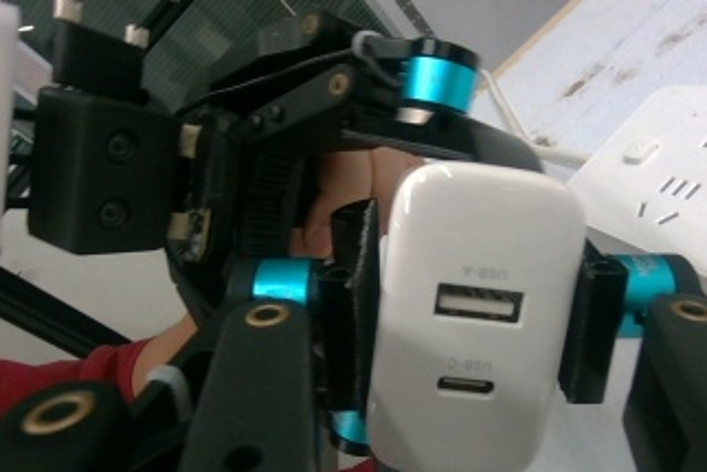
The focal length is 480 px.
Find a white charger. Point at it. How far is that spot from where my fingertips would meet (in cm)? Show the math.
Where the fingertips would meet: pixel (452, 290), depth: about 11.2 cm
White charger: pixel (488, 225), depth: about 8.8 cm
Forward = object depth - fingertip depth = 8.8 - 11.2 = -2.4 cm
Right of the fingertips: about 0.5 cm
Down from the fingertips: about -1.4 cm
Distance = sqrt(forward^2 + right^2 + down^2) = sqrt((-2.4)^2 + 0.5^2 + (-1.4)^2) = 2.8 cm
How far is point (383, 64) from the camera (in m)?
0.12
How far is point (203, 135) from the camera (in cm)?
15.5
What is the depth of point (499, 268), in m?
0.09
